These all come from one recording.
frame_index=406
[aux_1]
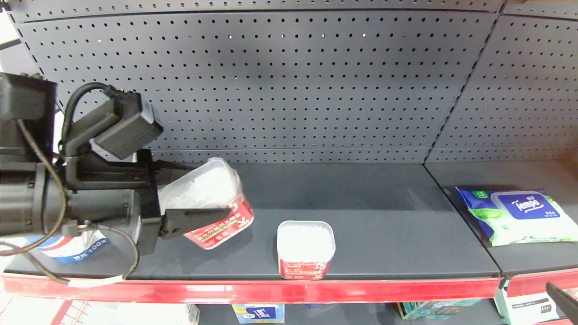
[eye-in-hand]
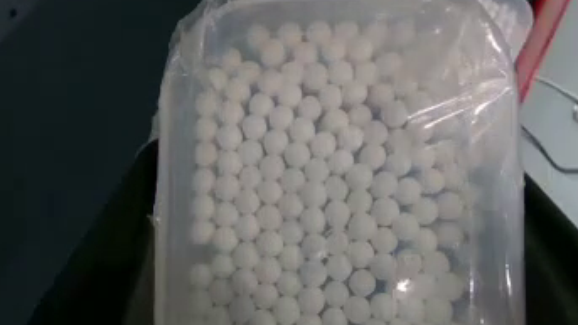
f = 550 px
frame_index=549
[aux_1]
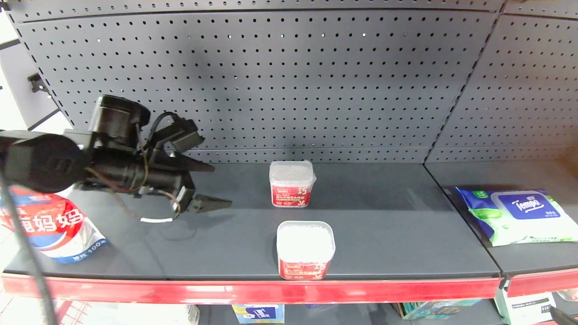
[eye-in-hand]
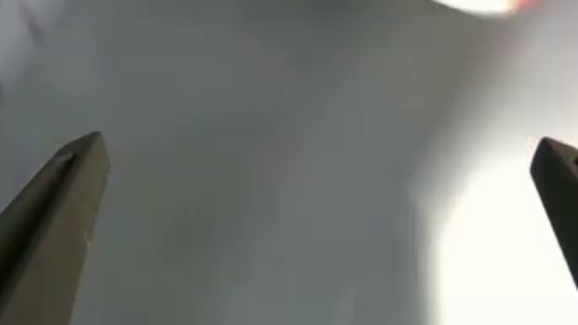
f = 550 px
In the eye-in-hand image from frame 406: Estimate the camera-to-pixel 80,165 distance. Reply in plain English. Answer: Approximately 33.3 cm.
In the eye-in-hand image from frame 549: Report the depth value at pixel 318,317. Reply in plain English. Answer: That's 19.0 cm.
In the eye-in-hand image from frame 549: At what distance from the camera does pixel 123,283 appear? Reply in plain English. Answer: It's about 20.3 cm away.
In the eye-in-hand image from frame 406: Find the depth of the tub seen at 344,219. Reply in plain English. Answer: Roughly 10.5 cm.
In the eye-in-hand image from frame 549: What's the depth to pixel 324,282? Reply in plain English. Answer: Maybe 19.3 cm.
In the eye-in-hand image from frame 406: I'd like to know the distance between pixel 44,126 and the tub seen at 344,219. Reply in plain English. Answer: Best guess: 29.3 cm.
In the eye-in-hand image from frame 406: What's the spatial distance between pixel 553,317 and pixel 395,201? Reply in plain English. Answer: Around 3.3 cm, point to point.
